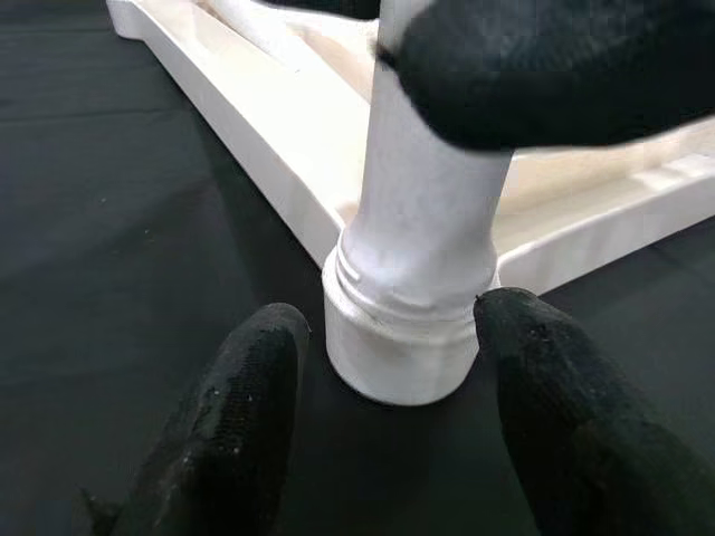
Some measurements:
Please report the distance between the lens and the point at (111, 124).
Around 11.7 in.
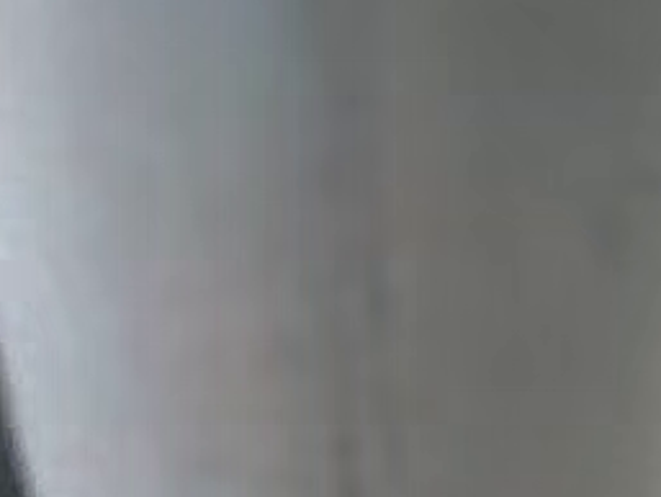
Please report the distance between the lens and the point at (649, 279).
Around 1.9 in.
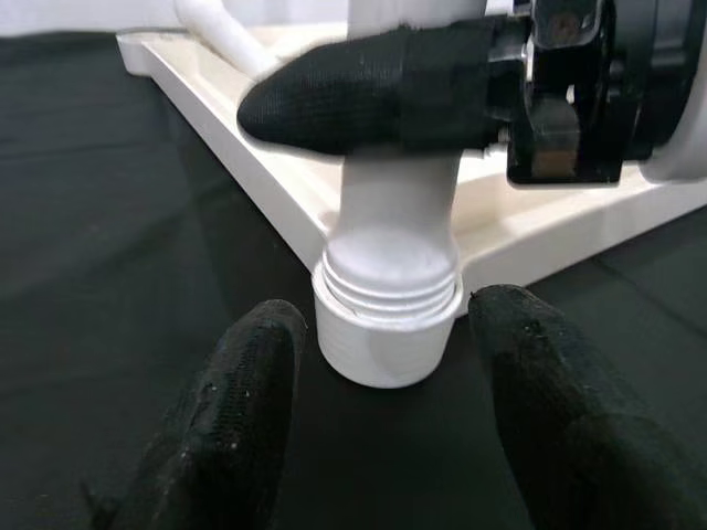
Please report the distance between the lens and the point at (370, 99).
Around 4.3 in.
